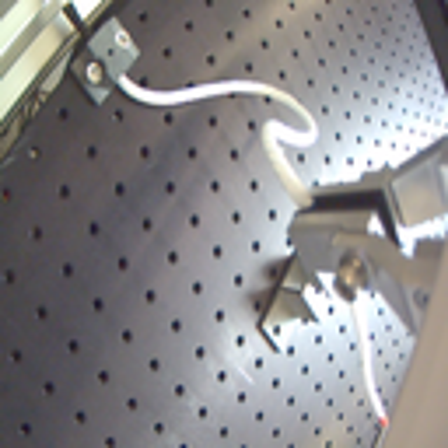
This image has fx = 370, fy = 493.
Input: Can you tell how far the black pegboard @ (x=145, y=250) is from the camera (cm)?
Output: 22.1 centimetres
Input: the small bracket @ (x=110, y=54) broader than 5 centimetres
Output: no
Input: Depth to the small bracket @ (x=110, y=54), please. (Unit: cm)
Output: 20.0 centimetres
